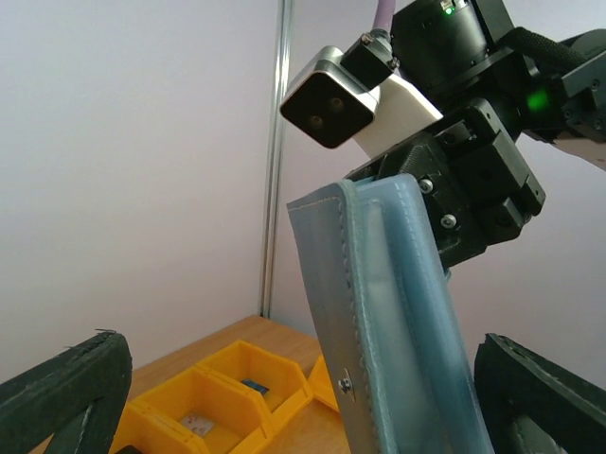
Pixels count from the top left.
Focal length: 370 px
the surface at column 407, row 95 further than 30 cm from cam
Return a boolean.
false

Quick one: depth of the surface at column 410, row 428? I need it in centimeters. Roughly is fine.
Close to 9 cm.

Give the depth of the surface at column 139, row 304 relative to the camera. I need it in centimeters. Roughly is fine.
It's about 73 cm away.

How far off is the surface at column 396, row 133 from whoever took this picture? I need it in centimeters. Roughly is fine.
Estimated at 21 cm.

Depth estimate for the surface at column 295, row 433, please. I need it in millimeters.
Around 607 mm.

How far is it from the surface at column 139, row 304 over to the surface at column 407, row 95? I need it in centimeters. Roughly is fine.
roughly 68 cm

